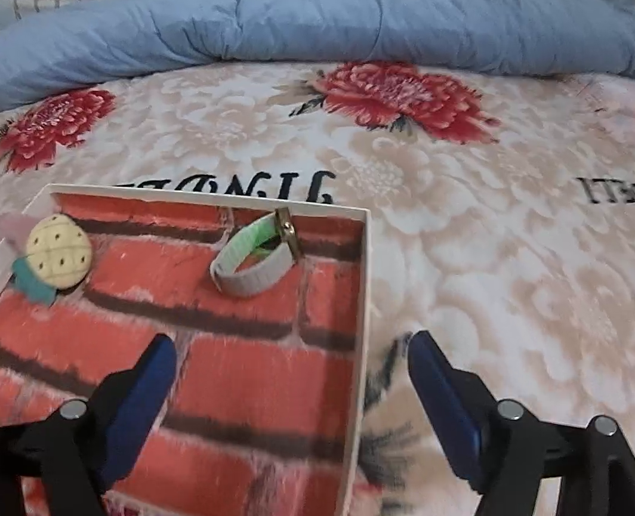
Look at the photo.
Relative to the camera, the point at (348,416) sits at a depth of 20.7 cm.
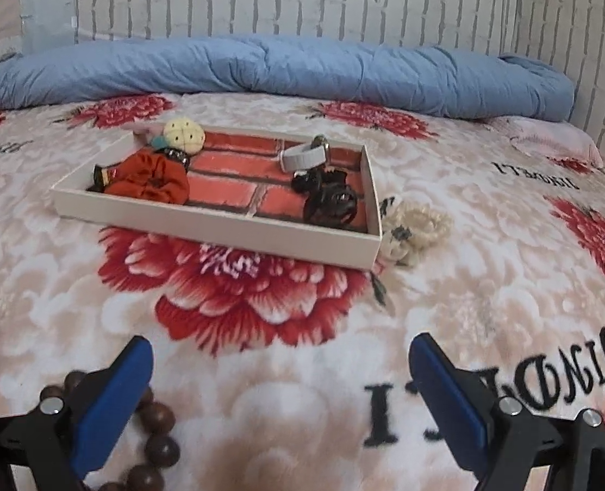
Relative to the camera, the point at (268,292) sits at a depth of 25.5 cm.
